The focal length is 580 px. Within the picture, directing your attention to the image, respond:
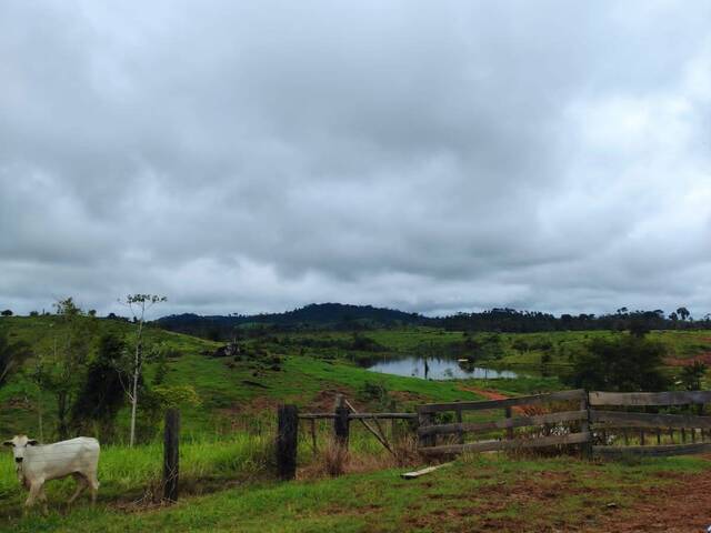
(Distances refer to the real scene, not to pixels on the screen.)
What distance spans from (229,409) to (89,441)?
25047mm

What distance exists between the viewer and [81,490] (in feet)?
35.0

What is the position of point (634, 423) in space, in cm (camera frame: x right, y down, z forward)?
(563, 317, 1170)

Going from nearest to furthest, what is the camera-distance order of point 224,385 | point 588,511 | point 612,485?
1. point 588,511
2. point 612,485
3. point 224,385

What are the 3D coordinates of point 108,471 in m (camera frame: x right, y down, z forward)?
(-5.13, 4.26, 12.05)

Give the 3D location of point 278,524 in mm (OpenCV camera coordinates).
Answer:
(-1082, 3621, 8133)

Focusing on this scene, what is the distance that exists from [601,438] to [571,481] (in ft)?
12.3

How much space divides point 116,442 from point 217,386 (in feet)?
62.8

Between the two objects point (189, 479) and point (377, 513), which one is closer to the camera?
point (377, 513)

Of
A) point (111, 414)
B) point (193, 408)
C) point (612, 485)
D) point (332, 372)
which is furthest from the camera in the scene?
point (332, 372)

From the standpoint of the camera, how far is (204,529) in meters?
8.34

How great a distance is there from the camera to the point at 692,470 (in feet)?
35.7

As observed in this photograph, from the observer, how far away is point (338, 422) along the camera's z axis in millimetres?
13273

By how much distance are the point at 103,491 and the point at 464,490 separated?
6826 mm

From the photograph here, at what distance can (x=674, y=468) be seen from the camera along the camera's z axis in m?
11.0

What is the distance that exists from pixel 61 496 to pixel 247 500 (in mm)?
3649

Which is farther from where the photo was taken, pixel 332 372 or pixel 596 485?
pixel 332 372

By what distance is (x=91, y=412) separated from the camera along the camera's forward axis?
64.6 feet

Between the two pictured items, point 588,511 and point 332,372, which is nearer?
point 588,511

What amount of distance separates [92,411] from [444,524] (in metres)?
15.8

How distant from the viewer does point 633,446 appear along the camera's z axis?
12.0m

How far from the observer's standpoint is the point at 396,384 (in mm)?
47812

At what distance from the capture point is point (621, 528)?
7.26 meters
